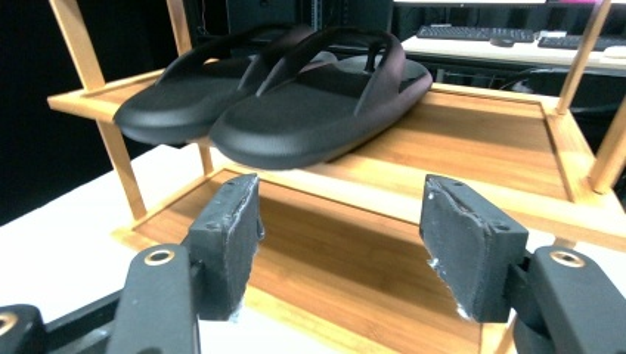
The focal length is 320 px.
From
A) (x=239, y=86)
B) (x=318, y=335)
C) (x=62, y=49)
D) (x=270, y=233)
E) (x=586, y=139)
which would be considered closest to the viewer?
(x=239, y=86)

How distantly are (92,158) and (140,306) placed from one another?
1.318 m

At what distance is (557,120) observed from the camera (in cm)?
26.1

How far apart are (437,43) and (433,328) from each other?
1204 mm

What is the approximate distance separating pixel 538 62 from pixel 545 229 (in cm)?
97.6

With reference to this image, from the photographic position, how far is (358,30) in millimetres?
312

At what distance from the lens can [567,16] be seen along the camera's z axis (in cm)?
151.9

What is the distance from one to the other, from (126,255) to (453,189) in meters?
0.417

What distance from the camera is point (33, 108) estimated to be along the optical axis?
3.124 feet

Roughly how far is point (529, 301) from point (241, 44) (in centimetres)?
33.6

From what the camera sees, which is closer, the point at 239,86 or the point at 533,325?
the point at 533,325

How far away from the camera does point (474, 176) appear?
0.635ft

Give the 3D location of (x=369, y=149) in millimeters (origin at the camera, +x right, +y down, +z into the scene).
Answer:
(40, -19, 222)

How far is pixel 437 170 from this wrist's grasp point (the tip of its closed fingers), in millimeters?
111

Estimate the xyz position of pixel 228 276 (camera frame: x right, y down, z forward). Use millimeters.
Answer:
(-19, 22, 71)

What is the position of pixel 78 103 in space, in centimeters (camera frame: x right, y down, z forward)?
(-22.2, -6.9, 30.2)

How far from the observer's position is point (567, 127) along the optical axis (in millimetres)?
248

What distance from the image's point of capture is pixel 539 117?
0.277 m

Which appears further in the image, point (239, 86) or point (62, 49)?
point (62, 49)

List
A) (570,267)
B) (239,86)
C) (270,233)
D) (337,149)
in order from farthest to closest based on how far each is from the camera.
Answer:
(270,233) > (239,86) > (337,149) > (570,267)

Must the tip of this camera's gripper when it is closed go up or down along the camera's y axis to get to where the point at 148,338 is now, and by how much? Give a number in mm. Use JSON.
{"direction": "down", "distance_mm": 17}

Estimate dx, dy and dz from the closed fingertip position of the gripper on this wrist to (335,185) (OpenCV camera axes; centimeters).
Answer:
(2.9, 0.7, 41.0)

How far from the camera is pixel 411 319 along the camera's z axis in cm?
31.2

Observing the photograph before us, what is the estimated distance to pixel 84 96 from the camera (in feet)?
1.065

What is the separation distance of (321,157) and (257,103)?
0.068 meters

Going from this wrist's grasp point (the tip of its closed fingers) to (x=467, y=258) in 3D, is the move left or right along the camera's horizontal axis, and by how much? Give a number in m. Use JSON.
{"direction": "right", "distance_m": 0.028}

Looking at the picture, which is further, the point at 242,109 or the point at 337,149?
the point at 242,109
